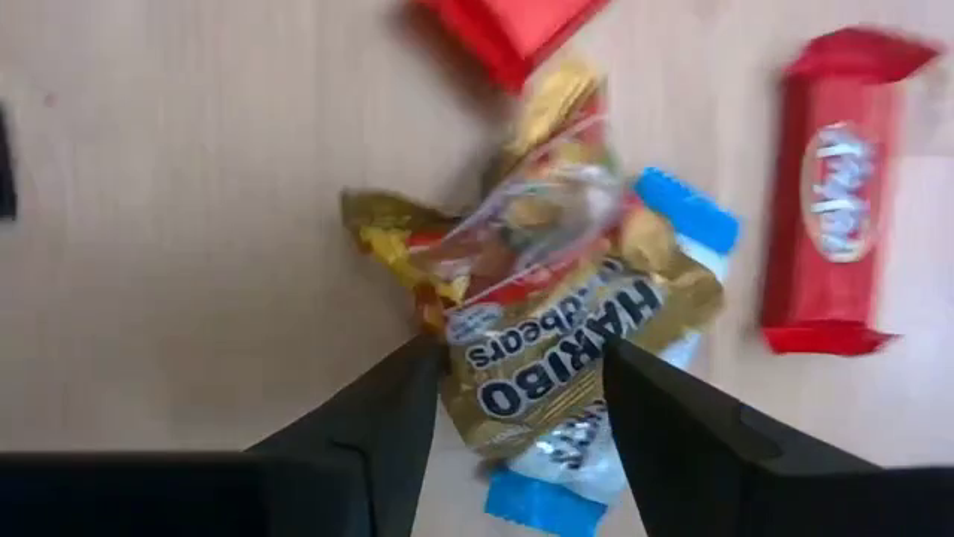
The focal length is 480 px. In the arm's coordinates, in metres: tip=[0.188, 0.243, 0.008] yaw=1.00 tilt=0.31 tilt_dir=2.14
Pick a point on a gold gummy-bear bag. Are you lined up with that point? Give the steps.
Gold gummy-bear bag: pixel (559, 312)
Going straight down, the gripper lands at: (528, 353)
Error right in the image ~ 0.006 m
Error up in the image ~ 0.010 m
Image right, in the arm's axes = (cos(yaw), sin(yaw)) = (cos(1.00), sin(1.00)) = (0.540, 0.841)
Image up, in the arm's axes = (-sin(yaw), cos(yaw)) = (-0.841, 0.540)
Move = error right * image right + error up * image up = 0.006 * (0.540, 0.841) + 0.010 * (-0.841, 0.540) = (-0.005, 0.010) m
New position = tip + move = (0.188, 0.243) + (-0.005, 0.010) = (0.183, 0.253) m
Length of the move = sqrt((-0.005)**2 + 0.010**2) = 0.011 m
Lined up (within 0.02 m)? 0.011 < 0.02, so yes
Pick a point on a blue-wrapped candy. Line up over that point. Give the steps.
Blue-wrapped candy: pixel (686, 209)
Going straight down, the gripper lands at: (528, 353)
Error right in the image ~ 0.043 m
Error up in the image ~ 0.033 m
Image right, in the arm's axes = (cos(yaw), sin(yaw)) = (cos(1.00), sin(1.00)) = (0.540, 0.841)
Image up, in the arm's axes = (-sin(yaw), cos(yaw)) = (-0.841, 0.540)
Move = error right * image right + error up * image up = 0.043 * (0.540, 0.841) + 0.033 * (-0.841, 0.540) = (-0.005, 0.054) m
New position = tip + move = (0.188, 0.243) + (-0.005, 0.054) = (0.183, 0.297) m
Length of the move = sqrt((-0.005)**2 + 0.054**2) = 0.054 m
Lined up before moving (within 0.02 m)? 0.054 >= 0.02, so no
